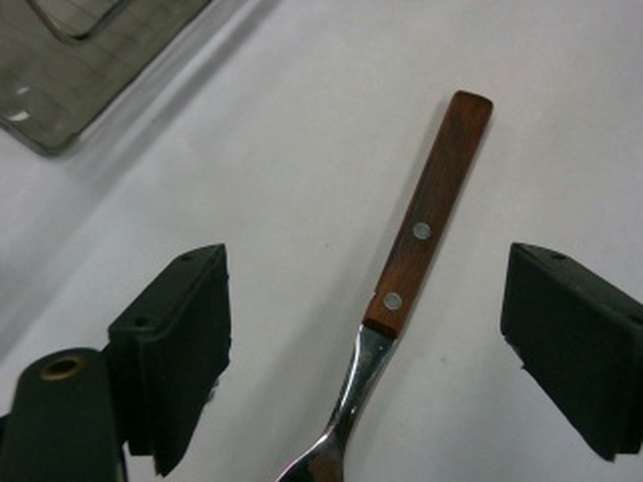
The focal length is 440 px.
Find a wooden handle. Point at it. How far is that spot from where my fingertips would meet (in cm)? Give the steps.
Where the fingertips would meet: at (370, 270), depth ≈ 11.4 cm
Wooden handle: at (467, 113), depth ≈ 16.6 cm
Ahead = object depth − fingertip depth = 16.6 − 11.4 = 5.2 cm
Right of the fingertips ≈ 4.2 cm
Down from the fingertips ≈ -5.6 cm
Straight-line distance = √(ahead² + right² + down²) = √(5.2² + 4.2² + (-5.6)²) = 8.7 cm
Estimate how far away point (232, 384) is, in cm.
14.5
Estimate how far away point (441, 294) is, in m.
0.154
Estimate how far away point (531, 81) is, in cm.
18.0
